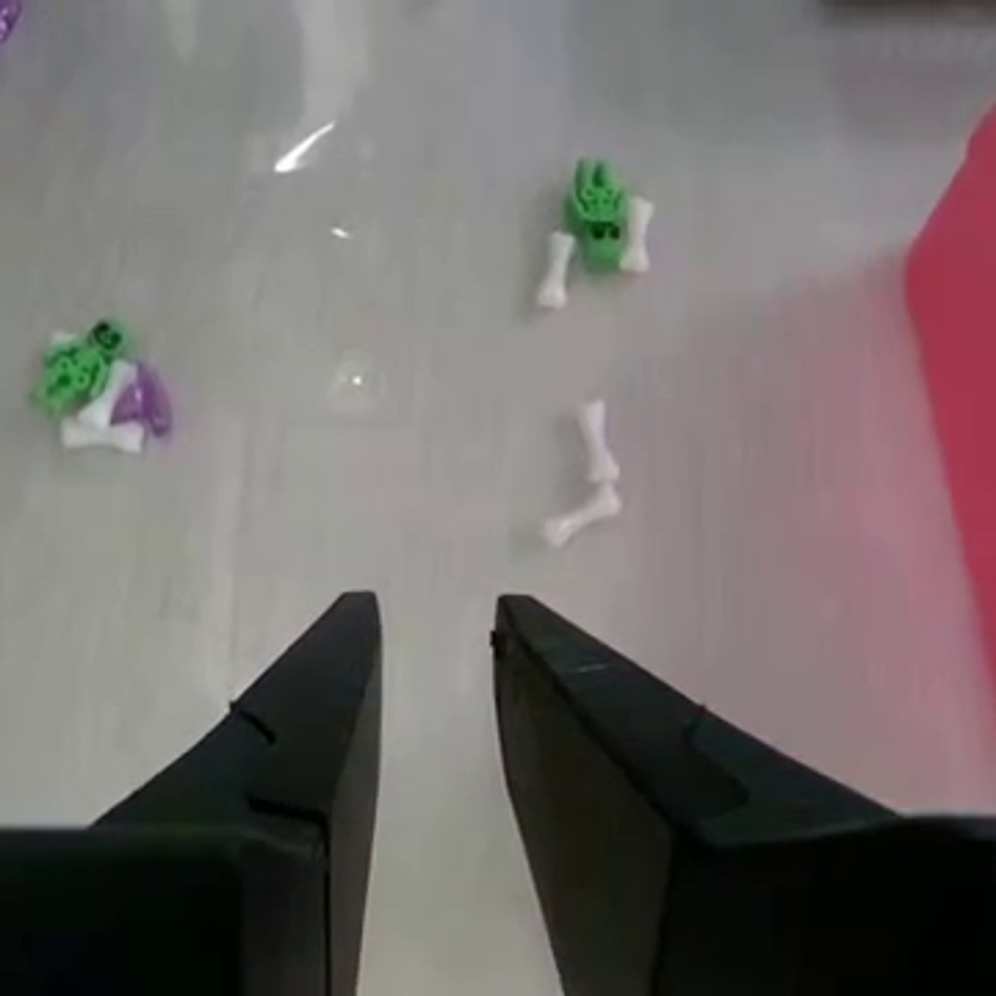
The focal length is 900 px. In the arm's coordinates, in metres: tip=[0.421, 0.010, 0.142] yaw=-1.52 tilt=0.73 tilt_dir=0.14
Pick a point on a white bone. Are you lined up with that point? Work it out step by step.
White bone: pixel (598, 455)
Where the gripper would land, going straight down: (455, 748)
Gap right in the picture: about 0.043 m
Gap up in the picture: about 0.080 m
Picture right, in the arm's axes = (cos(yaw), sin(yaw)) = (cos(-1.52), sin(-1.52)) = (0.051, -0.999)
Picture up, in the arm's axes = (-sin(yaw), cos(yaw)) = (0.999, 0.051)
Move = gap right * picture right + gap up * picture up = 0.043 * (0.051, -0.999) + 0.080 * (0.999, 0.051) = (0.082, -0.039) m
Target = tip + move = (0.421, 0.010) + (0.082, -0.039) = (0.503, -0.029) m
Length of the move = sqrt(0.082^2 + (-0.039)^2) = 0.091 m
Lined up (within 0.02 m)? 0.091 >= 0.02, so no
